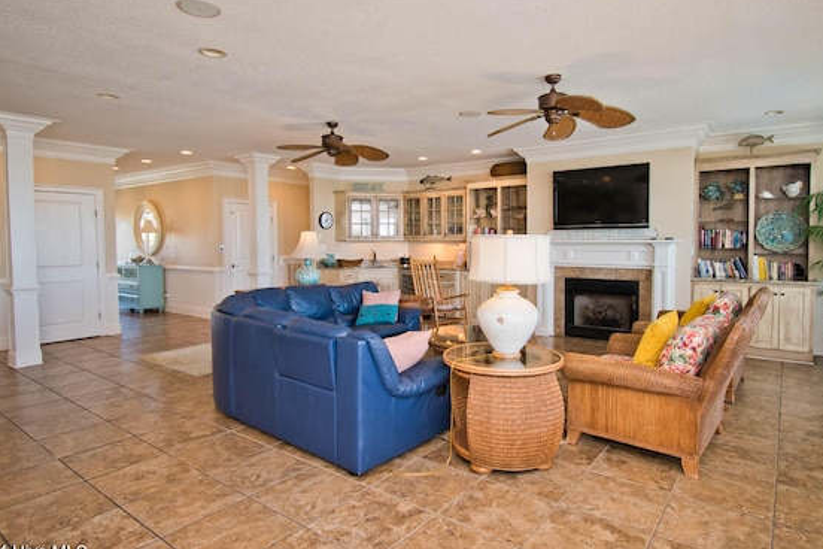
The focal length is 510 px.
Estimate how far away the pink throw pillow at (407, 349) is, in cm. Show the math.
Opposite edges: (388, 352), (431, 332)
Real size ≈ 28.5 cm
Size in pixels = √((431 - 388)² + (352 - 332)²) = 47 px
Distance from the camera = focal length · real size / size in pixels = 510 · 28.5 / 47 = 309.3 cm
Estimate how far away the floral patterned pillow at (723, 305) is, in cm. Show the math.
Opposite edges: (733, 292), (718, 321)
Real size ≈ 22.8 cm
Size in pixels = √((733 - 718)² + (321 - 292)²) = 33 px
Distance from the camera = focal length · real size / size in pixels = 510 · 22.8 / 33 = 352.4 cm
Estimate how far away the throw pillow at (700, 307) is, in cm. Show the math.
Opposite edges: (713, 293), (681, 325)
Real size ≈ 34.6 cm
Size in pixels = √((713 - 681)² + (325 - 293)²) = 45 px
Distance from the camera = focal length · real size / size in pixels = 510 · 34.6 / 45 = 392.1 cm
